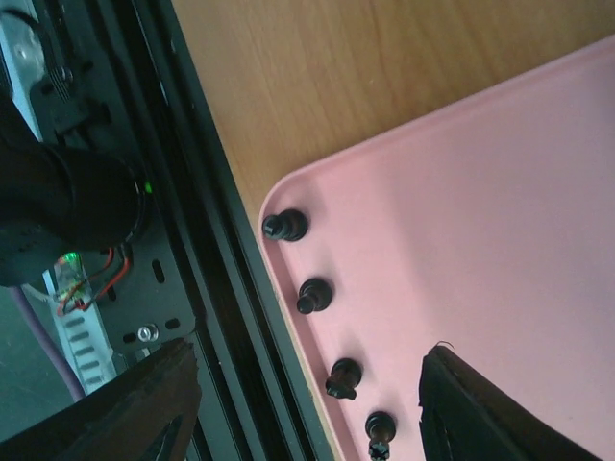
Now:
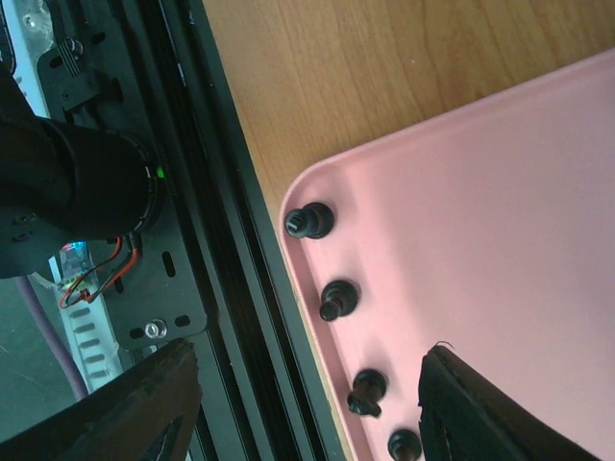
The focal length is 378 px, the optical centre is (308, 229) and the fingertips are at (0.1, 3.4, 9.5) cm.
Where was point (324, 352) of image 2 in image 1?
[303, 344]
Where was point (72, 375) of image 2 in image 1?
[70, 380]
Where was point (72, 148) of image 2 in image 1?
[68, 168]
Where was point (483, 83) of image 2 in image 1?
[433, 98]
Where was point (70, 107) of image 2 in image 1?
[62, 130]
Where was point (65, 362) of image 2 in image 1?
[63, 369]
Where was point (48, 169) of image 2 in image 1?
[51, 186]
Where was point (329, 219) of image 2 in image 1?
[303, 223]
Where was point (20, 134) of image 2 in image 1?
[27, 157]
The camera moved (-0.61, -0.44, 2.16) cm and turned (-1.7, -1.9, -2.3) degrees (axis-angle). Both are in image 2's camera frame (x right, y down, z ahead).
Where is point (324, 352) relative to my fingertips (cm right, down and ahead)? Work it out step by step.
Match in image 1: (303, 344)
Lens distortion: small
With the camera's turn undone = (303, 344) rotated by (1.7, 1.9, 2.3) degrees = (311, 332)
Parallax in y = 332 - 352 = -20 px
Pixels from centre = 332 - 229 = 103 px
Depth = (focal length * move down - pixels from centre * move ahead) / parallax = (378 * (-0.44) - 103 * 2.16) / (-20) = (-166.32 - 222.48) / (-20) = -388.8 / (-20) = 19.4 cm
Right of the camera = (x - centre x) * depth / focal length = (324 - 308) * 19.4 / 378 = 0.8 cm
Down from the camera = (y - centre y) * depth / focal length = (352 - 229) * 19.4 / 378 = 6.3 cm
From the fingertips = (right, down, depth) - fingertips = (0.8, 6.3, 19.4) - (0.1, 3.4, 9.5) = (0.7, 2.9, 9.9) cm
Between the fingers? no
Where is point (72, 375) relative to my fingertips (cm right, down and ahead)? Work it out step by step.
Match in image 1: (70, 380)
Lens distortion: small
With the camera's turn undone = (70, 380) rotated by (1.7, 1.9, 2.3) degrees = (84, 355)
Parallax in y = 355 - 375 = -20 px
Pixels from centre = 355 - 229 = 126 px
Depth = (focal length * move down - pixels from centre * move ahead) / parallax = (378 * (-0.44) - 126 * 2.16) / (-20) = (-166.32 - 272.16) / (-20) = -438.48 / (-20) = 21.9 cm
Right of the camera ~ -13.9 cm
Down from the camera ~ 8.5 cm
From the fingertips = (right, down, depth) - fingertips = (-13.9, 8.5, 21.9) - (0.1, 3.4, 9.5) = (-14.0, 5.1, 12.4) cm
Between the fingers? no
